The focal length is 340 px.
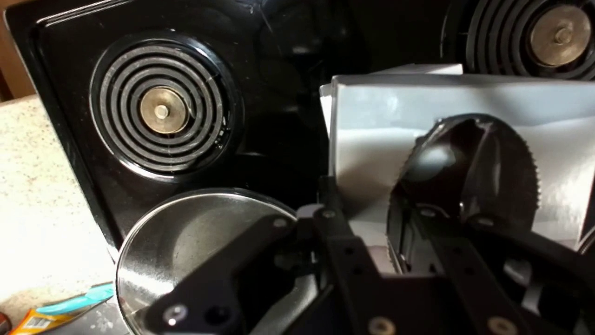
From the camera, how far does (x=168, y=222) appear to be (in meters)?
0.402

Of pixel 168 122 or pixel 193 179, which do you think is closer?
pixel 168 122

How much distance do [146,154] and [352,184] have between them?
0.347m

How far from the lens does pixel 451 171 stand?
0.149 meters

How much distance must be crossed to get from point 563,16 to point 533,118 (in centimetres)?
32.3

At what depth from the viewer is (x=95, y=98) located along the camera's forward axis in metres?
0.410

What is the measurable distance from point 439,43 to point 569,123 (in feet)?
0.904

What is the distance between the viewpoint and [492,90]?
13.7 centimetres

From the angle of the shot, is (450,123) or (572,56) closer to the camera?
(450,123)

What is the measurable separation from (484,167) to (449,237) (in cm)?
5.5

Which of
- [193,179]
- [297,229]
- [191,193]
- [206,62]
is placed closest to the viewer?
[297,229]

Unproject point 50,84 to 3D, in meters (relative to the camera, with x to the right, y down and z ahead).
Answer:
(-0.296, -0.100, 0.406)

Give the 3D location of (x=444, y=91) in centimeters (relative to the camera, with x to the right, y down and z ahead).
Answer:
(5.8, -3.1, 13.8)

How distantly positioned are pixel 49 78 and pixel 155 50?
0.138m

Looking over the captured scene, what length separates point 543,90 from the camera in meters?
0.137

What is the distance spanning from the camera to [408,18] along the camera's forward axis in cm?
37.7

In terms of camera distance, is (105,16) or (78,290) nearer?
(105,16)

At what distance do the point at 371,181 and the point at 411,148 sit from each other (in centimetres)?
2.2

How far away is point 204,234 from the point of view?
445 mm

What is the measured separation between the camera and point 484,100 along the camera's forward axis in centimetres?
13.9

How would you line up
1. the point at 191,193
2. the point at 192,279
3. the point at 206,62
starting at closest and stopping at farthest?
the point at 192,279
the point at 191,193
the point at 206,62

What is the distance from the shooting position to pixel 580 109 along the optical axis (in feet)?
0.460

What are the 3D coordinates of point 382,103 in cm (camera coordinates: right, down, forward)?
(3.4, -2.7, 14.1)
